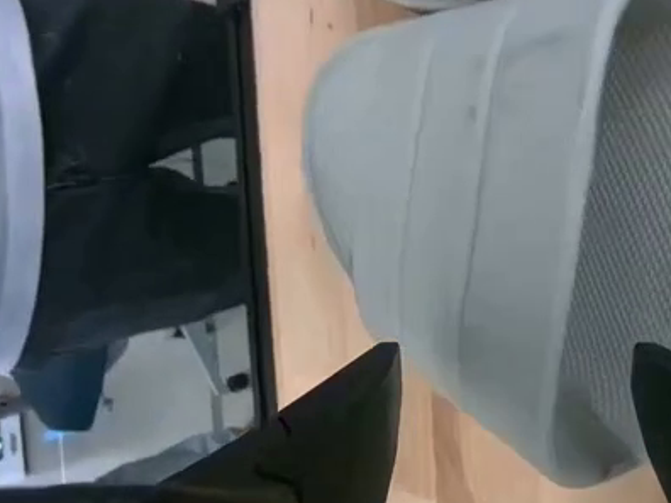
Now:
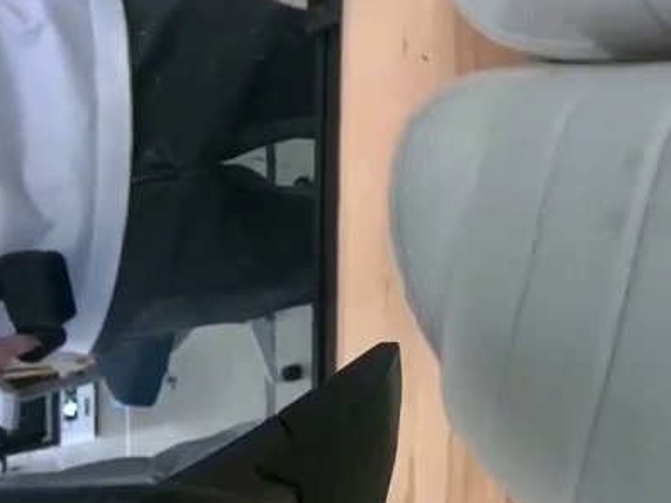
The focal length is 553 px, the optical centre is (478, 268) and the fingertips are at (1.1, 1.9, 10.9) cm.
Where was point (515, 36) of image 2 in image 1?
out of view
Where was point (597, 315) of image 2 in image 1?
[463, 188]
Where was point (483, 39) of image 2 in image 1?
[377, 0]
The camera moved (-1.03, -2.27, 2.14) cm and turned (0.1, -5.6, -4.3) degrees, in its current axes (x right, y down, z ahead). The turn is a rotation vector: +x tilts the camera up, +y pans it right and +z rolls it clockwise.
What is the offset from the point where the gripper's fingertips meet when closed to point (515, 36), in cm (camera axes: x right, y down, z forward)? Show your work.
In image 1: out of view, so can't triangulate
Depth by eye ≈ 14.1 cm
Right of the camera = (x − centre x) × depth ÷ focal length = (515 − 478) × 14.1 ÷ 553 = 0.9 cm
Down from the camera = (y − centre y) × depth ÷ focal length = (36 − 268) × 14.1 ÷ 553 = -5.9 cm
Offset = (right, down, depth) − fingertips = (0.9, -5.9, 14.1) − (1.1, 1.9, 10.9) = (-0.2, -7.8, 3.2) cm
Between the fingers? no
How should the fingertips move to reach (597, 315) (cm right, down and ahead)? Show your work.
In image 1: (463, 188)
Lens distortion: small
Without the rotation = (463, 188) rotated by (-0.1, 5.6, 4.3) degrees = (523, 190)
Parallax in y = 190 − 315 = -125 px
Pixels from centre = 190 − 268 = -78 px
Depth = (focal length × move down − pixels from centre × move ahead) ÷ parallax = (553 × (-2.27) − (-78) × 2.14) ÷ (-125) = (-1255.31 − (-166.92)) ÷ (-125) = -1088.39 ÷ (-125) = 8.7 cm
Right of the camera = (x − centre x) × depth ÷ focal length = (597 − 478) × 8.7 ÷ 553 = 1.9 cm
Down from the camera = (y − centre y) × depth ÷ focal length = (315 − 268) × 8.7 ÷ 553 = 0.7 cm
Offset = (right, down, depth) − fingertips = (1.9, 0.7, 8.7) − (1.1, 1.9, 10.9) = (0.8, -1.2, -2.2) cm
Between the fingers? no
